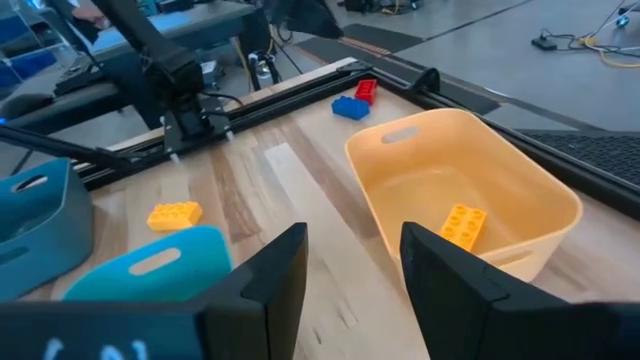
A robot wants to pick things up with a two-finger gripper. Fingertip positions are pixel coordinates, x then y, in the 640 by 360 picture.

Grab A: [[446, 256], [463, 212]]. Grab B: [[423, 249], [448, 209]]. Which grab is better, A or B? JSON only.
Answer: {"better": "A", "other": "slips"}

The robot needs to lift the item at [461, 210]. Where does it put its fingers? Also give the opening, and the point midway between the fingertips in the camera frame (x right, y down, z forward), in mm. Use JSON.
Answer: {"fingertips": [[436, 226], [491, 245]], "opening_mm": 53, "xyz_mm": [137, 52, 318]}

